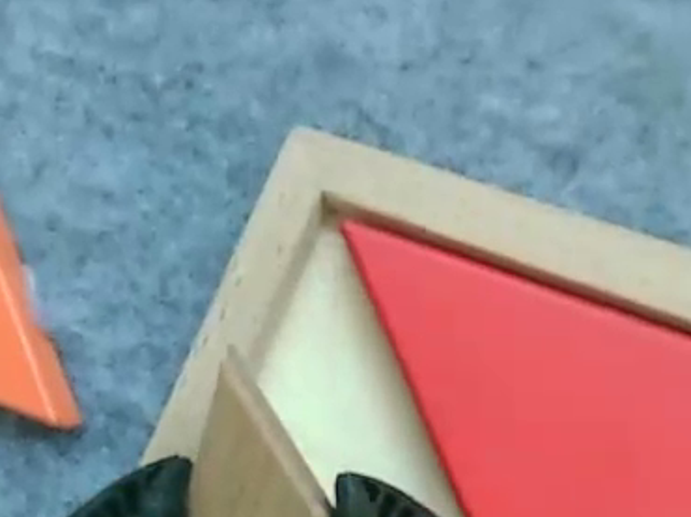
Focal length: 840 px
depth from camera for the spot at pixel (x=688, y=372)
Answer: 0.114 m.
depth from camera for the spot at pixel (x=36, y=381)
Answer: 0.132 m.
depth from camera for the spot at pixel (x=671, y=428)
Answer: 0.113 m.
